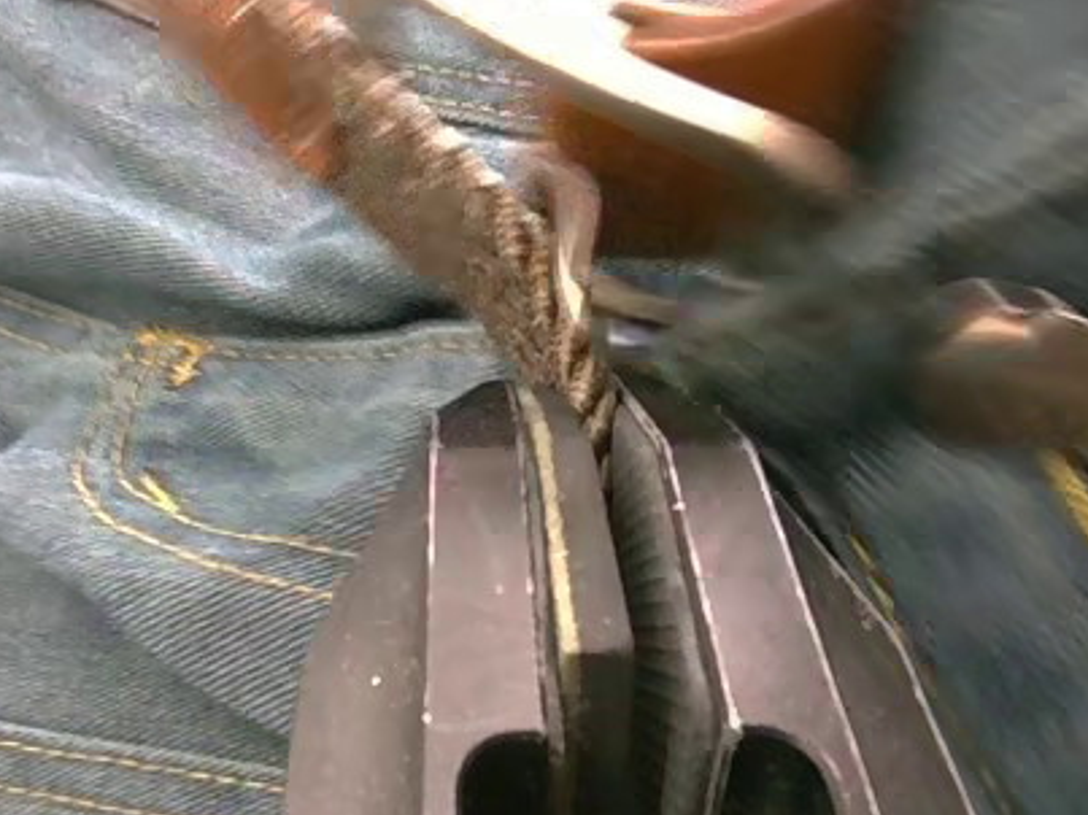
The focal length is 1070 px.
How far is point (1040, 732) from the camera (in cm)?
8.0
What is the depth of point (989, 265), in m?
0.079
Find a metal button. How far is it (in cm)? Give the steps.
Position in the image: (1011, 371)
Edge pixels: (1023, 443), (1040, 290)
Size in pixels = sqrt((1040 - 1023)^2 + (443 - 290)^2) = 154 px
Physical size ≈ 1.2 cm
Depth = focal length * physical size / size in pixels = 1070 * 1.2 / 154 = 8.3 cm
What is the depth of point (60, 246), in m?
0.162
